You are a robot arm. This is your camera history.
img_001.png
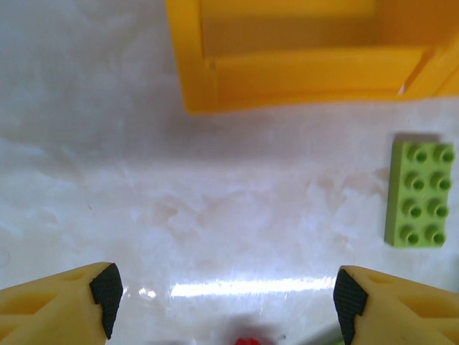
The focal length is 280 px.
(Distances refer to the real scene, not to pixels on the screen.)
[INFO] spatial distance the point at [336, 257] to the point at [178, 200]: 4 inches.
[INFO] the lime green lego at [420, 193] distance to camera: 6 inches.
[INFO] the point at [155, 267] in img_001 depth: 7 inches.
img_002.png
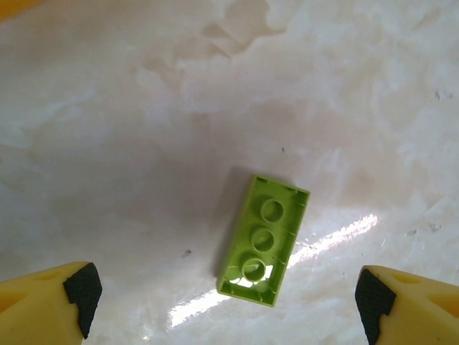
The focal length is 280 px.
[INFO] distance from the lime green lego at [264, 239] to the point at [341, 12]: 5 inches.
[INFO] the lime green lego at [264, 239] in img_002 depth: 6 inches.
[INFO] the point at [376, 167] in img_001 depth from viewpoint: 7 inches.
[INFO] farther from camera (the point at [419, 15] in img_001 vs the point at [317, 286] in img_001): The point at [317, 286] in img_001.
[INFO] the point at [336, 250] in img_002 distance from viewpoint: 7 inches.
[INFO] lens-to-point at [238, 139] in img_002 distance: 6 inches.
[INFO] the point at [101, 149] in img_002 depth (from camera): 6 inches.
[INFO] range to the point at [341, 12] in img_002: 6 inches.
